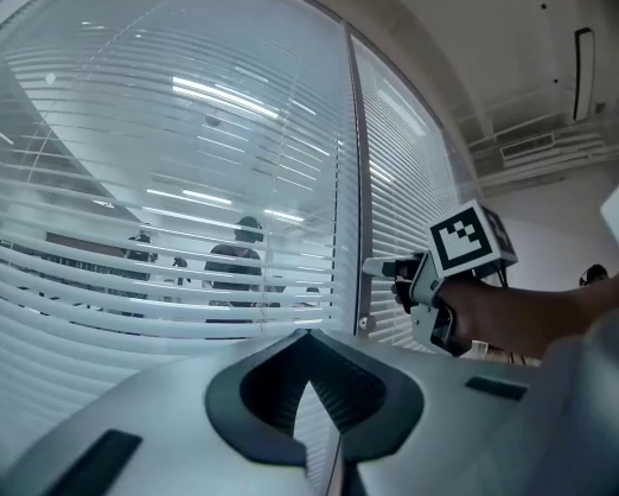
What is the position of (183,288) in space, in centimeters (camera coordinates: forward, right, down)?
(17.7, -14.5, 4.7)

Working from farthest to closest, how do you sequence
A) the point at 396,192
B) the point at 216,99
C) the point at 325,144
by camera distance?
the point at 396,192 > the point at 325,144 > the point at 216,99

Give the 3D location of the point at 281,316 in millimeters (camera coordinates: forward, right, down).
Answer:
(239, -39, 96)

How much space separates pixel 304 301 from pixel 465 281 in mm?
210

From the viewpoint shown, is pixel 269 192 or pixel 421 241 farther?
pixel 421 241

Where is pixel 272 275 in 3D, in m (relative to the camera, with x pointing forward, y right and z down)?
(0.243, -0.052, 0.039)

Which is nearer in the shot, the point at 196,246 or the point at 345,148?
the point at 196,246

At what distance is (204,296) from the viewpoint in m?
0.192

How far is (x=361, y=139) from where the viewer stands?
37.5cm

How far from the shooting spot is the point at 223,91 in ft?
0.709

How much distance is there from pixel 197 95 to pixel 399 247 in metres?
0.501

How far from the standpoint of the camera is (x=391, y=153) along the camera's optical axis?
467 millimetres

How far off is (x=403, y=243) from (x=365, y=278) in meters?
0.195

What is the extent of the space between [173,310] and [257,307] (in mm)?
103

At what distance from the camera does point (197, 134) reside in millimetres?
194

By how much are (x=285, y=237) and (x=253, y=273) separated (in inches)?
2.72

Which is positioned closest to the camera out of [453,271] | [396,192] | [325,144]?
[453,271]

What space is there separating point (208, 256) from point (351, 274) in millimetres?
230

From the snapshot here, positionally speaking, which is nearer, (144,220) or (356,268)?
(144,220)

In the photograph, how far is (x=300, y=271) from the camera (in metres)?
0.267

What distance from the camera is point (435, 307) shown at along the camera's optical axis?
0.171 meters

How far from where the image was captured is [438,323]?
17.2cm

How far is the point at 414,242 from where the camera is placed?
0.472 meters
